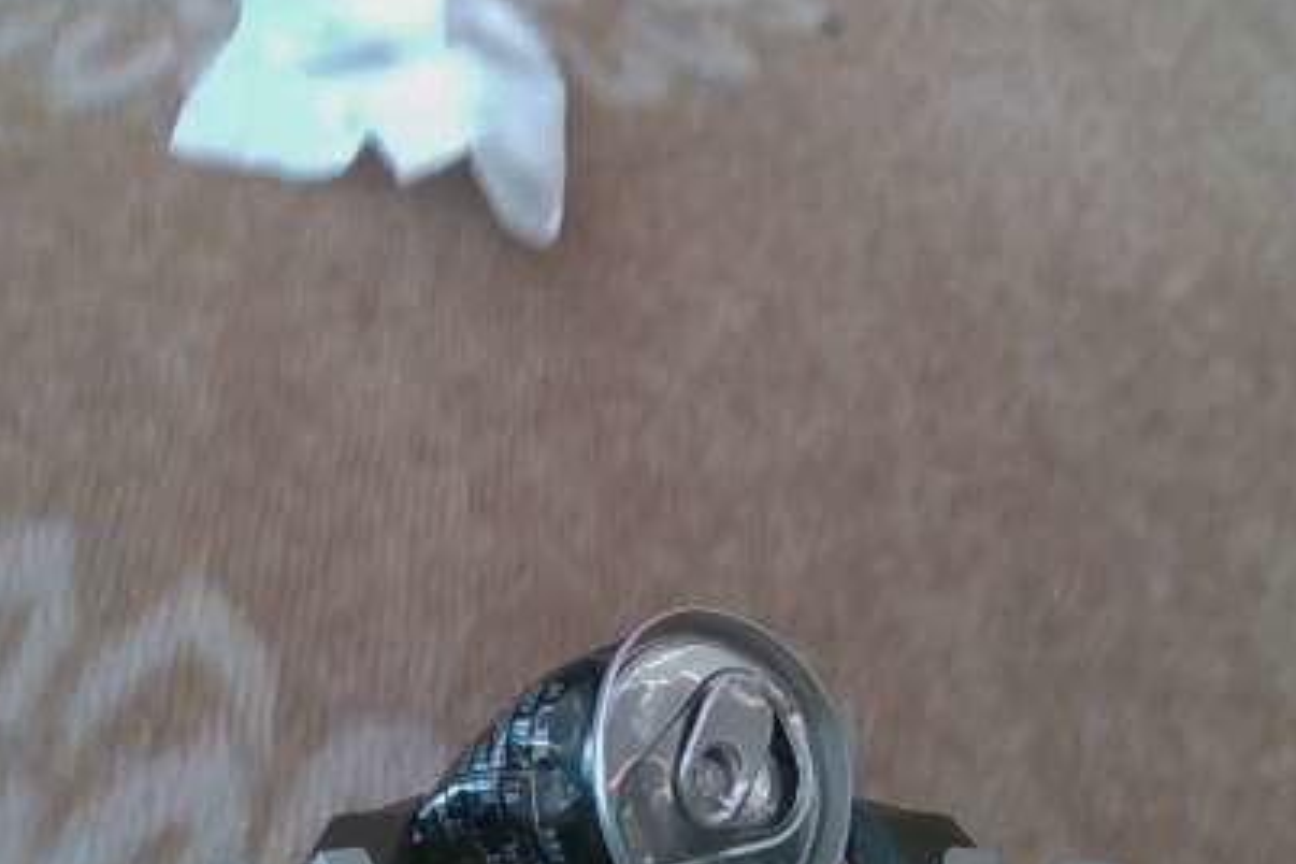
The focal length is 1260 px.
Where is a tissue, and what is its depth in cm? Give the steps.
Pixel: (378, 46)
Endpoints: (237, 32), (566, 113)
Span in pixels = √((566 − 237)² + (113 − 32)²) = 339 px
Physical span ≈ 11.1 cm
Depth = focal length × physical span ÷ span in pixels = 1260 × 11.1 ÷ 339 = 41.3 cm
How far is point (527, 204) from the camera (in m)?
0.359
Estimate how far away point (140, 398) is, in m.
0.303
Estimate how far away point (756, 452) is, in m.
0.331
